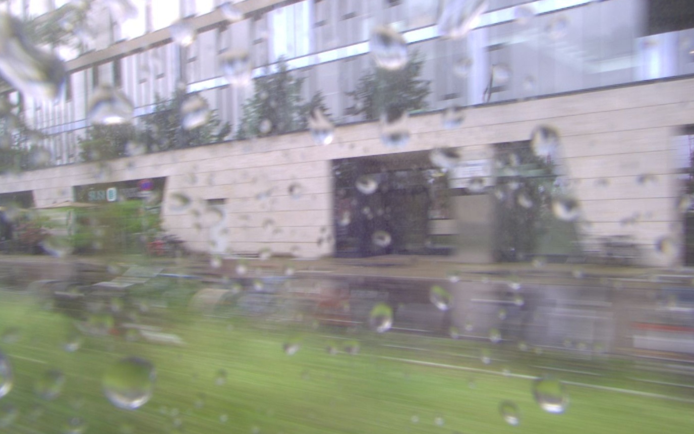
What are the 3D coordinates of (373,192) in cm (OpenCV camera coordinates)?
(107, -97, 2033)

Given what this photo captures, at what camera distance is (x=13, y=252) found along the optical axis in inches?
1217

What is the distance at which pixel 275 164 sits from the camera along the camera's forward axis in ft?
67.1

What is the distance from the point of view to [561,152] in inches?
576

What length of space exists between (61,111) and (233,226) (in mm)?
17708

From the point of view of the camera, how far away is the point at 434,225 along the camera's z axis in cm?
1932

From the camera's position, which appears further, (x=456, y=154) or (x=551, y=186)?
(x=456, y=154)

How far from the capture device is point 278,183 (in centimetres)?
2040

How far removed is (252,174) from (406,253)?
741 centimetres

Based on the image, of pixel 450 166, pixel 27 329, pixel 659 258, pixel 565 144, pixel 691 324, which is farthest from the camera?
pixel 450 166

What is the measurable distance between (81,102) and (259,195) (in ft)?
54.1

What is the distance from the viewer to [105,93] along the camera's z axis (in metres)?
4.46

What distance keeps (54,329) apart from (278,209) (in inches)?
612

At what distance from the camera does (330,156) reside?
19012mm

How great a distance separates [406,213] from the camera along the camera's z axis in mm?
22052

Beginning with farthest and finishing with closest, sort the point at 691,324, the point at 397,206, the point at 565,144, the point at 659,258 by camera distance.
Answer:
the point at 397,206
the point at 565,144
the point at 659,258
the point at 691,324

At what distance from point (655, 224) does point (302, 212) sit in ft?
39.1

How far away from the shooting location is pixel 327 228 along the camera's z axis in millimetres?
19074

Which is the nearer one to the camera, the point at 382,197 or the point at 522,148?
the point at 522,148

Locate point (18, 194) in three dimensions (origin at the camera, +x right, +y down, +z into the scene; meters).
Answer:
(-21.09, -1.42, 31.75)

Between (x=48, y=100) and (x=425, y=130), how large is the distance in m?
13.9

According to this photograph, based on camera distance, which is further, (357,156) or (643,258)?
(357,156)

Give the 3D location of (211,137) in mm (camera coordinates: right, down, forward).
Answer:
(-6821, -3865, 25043)
